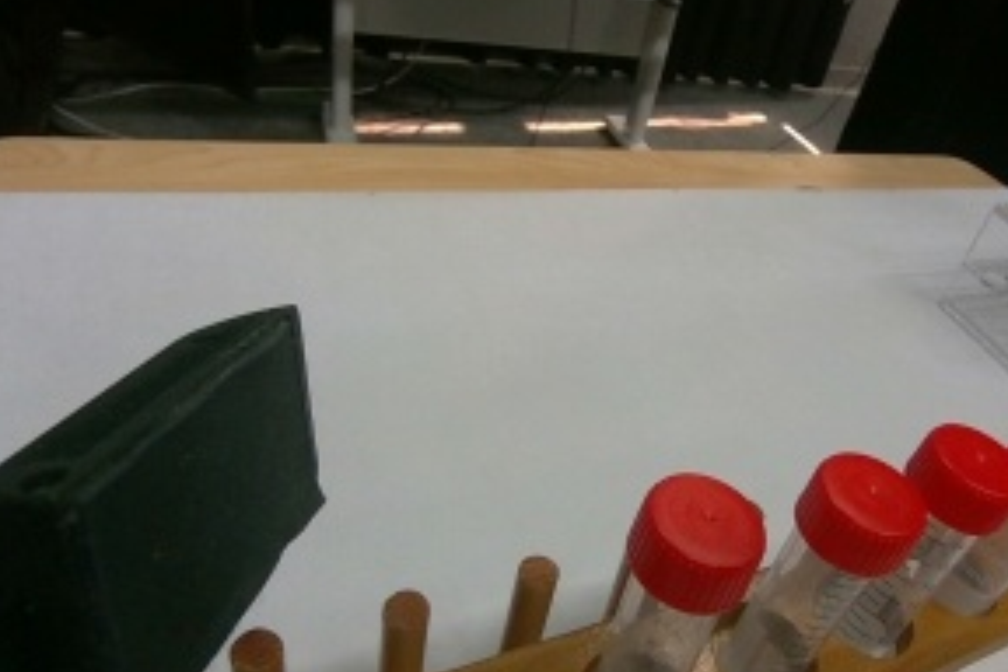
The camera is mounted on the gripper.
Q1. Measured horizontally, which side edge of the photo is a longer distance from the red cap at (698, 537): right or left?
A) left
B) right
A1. A)

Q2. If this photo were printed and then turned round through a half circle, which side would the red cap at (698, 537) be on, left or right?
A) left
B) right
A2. A)

